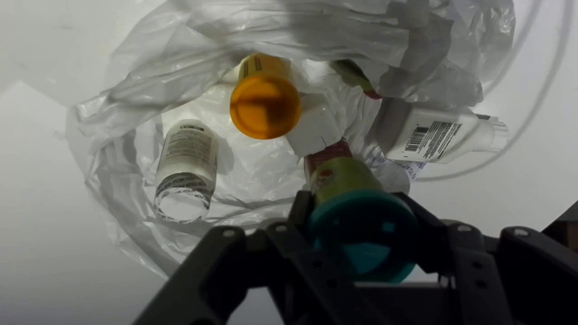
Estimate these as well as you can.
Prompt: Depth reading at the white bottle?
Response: 24.7cm

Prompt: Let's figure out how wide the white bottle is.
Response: 4.4cm

